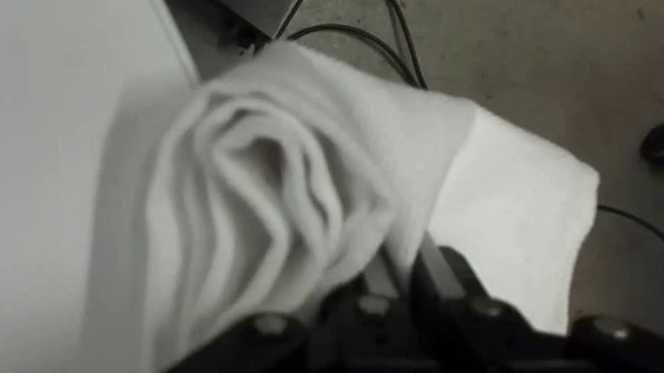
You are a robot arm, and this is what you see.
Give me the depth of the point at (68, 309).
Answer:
13.5 cm
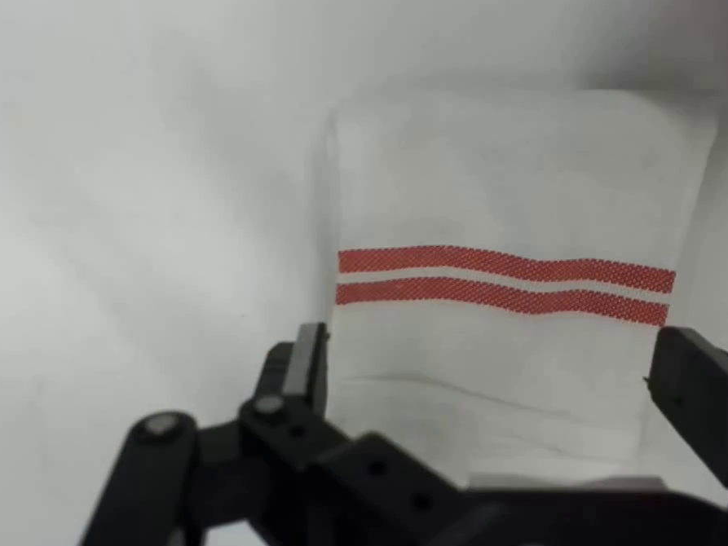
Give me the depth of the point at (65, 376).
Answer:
31.1 cm
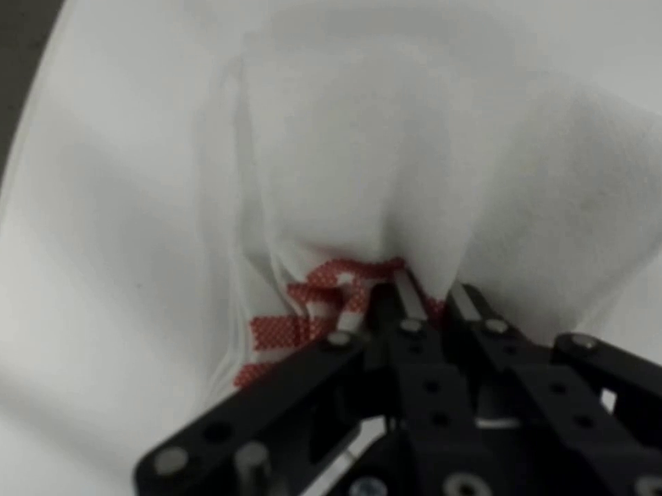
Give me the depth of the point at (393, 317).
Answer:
14.2 cm
